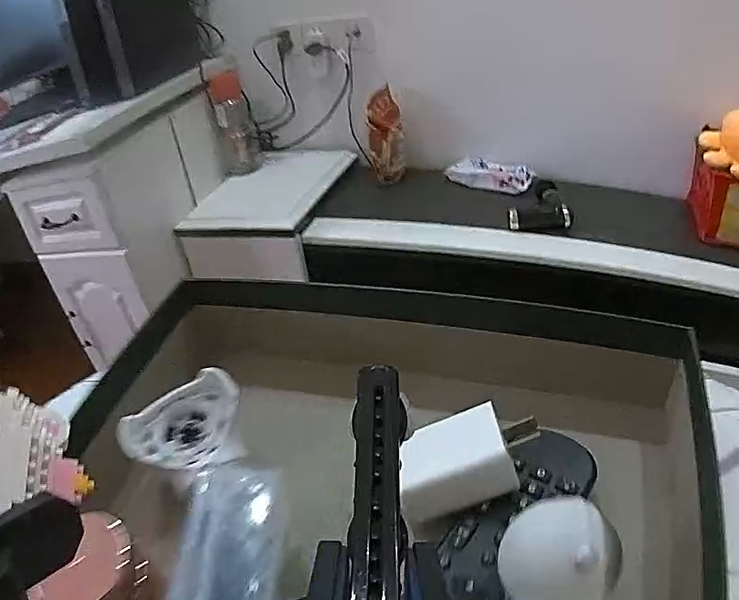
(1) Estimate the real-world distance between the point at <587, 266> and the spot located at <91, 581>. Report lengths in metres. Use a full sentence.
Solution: The segment joining the point at <587, 266> and the spot located at <91, 581> has a length of 0.947m.
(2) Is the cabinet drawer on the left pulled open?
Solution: No, it's closed.
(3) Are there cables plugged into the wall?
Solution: Yes, dark cables are plugged into the wall outlets.
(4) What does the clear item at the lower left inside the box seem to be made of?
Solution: It seems to be made of clear plastic.
